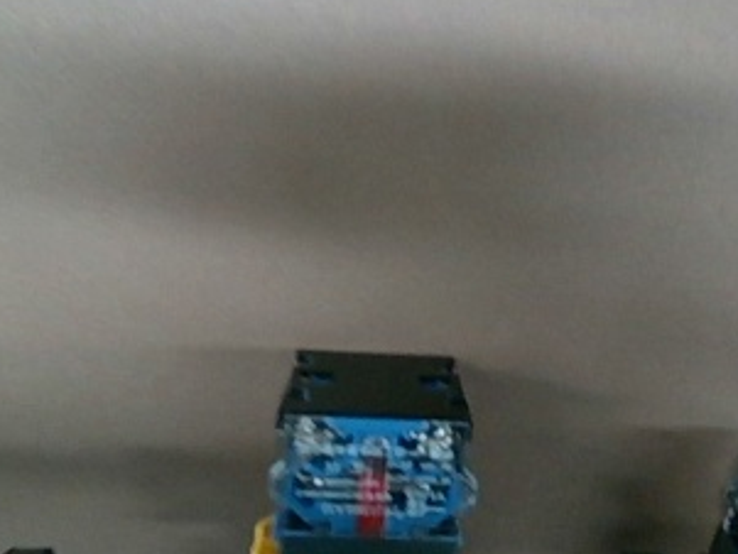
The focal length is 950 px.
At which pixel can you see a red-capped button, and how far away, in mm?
[364, 547], 178 mm

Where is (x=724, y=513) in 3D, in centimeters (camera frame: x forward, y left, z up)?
(20.9, -7.8, -5.2)

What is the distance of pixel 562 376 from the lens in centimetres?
19.7

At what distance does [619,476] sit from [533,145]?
0.076 meters

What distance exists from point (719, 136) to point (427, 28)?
2.39 inches

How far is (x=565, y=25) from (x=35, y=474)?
5.53 inches

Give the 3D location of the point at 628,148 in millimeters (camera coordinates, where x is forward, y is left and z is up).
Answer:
(181, -50, 25)

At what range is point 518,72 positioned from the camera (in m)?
0.176

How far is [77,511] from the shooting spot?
20.6 cm

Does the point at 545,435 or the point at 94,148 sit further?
the point at 545,435

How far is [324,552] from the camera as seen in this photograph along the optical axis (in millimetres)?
178

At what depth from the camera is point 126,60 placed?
174 mm

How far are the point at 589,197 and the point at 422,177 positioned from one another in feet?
0.109

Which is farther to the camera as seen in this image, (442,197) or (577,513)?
(577,513)

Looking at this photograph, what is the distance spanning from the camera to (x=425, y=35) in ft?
0.569

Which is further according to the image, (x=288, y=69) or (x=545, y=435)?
(x=545, y=435)

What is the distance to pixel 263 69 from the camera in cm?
17.5

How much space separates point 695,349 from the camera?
19.6 cm
